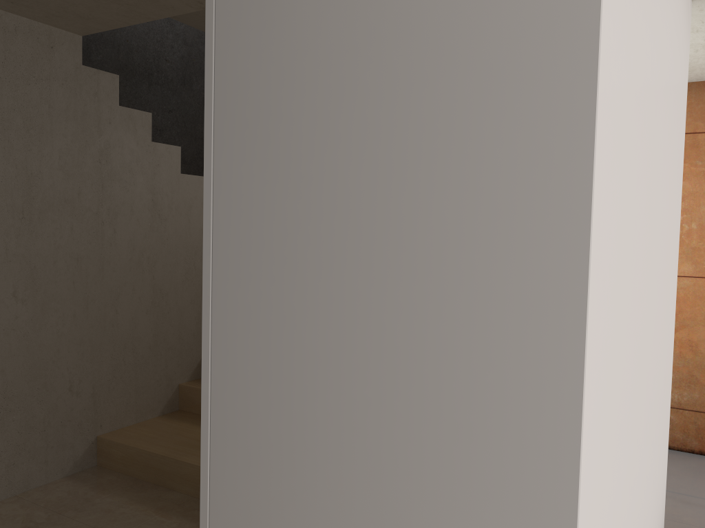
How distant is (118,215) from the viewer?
3.70m

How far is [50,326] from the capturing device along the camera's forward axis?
3.35 metres

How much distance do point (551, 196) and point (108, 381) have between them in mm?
3527

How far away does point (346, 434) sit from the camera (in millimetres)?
873

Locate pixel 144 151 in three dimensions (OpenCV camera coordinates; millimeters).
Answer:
(-1309, -710, 3851)

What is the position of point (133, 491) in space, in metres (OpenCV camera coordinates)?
(-1.19, 1.23, 3.31)

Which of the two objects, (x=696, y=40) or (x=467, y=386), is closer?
(x=467, y=386)

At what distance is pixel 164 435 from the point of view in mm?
3685

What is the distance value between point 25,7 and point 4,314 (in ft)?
5.04

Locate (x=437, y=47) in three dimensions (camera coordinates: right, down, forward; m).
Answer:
(0.11, -0.28, 0.78)

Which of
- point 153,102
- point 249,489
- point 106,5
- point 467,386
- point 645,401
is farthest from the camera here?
point 153,102

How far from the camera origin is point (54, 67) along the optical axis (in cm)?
330

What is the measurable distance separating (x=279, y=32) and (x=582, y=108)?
46 centimetres

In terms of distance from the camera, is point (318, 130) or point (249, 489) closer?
point (318, 130)

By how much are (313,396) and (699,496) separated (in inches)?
137

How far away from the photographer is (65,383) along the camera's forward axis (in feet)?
11.3

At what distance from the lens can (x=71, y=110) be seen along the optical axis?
3.40 metres

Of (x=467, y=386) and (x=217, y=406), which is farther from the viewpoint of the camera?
(x=217, y=406)

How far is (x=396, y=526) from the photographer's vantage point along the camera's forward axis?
0.84 m

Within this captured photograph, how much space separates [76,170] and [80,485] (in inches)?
69.1

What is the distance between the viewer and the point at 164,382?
4086 mm

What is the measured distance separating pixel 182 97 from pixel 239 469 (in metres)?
4.70

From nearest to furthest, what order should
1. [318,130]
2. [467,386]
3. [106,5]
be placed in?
1. [467,386]
2. [318,130]
3. [106,5]
